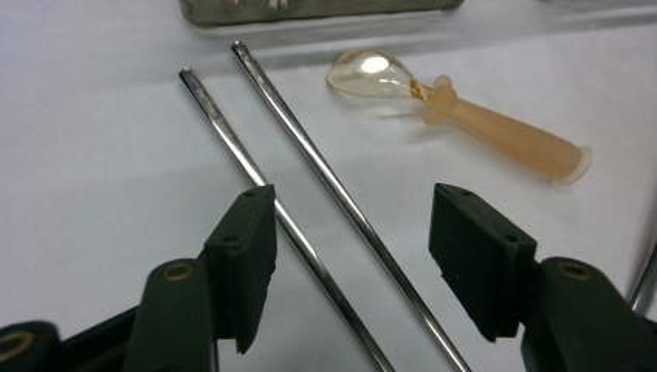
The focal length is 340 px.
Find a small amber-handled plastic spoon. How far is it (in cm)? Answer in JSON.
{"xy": [368, 73], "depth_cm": 16.3}
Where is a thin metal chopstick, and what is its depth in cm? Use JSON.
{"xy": [275, 101], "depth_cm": 15.4}
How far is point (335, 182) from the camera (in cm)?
14.8
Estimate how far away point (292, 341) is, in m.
0.13
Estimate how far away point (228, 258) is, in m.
0.07
